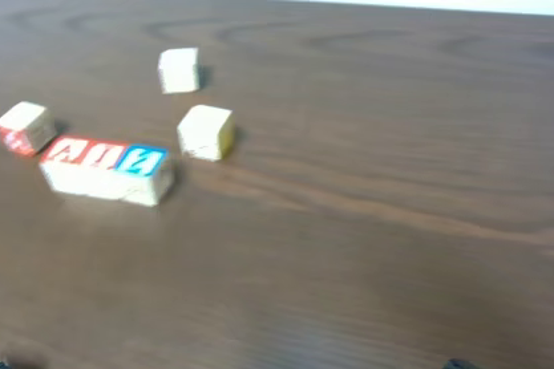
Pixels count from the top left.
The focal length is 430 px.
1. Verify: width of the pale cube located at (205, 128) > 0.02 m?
yes
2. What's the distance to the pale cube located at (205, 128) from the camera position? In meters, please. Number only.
0.330
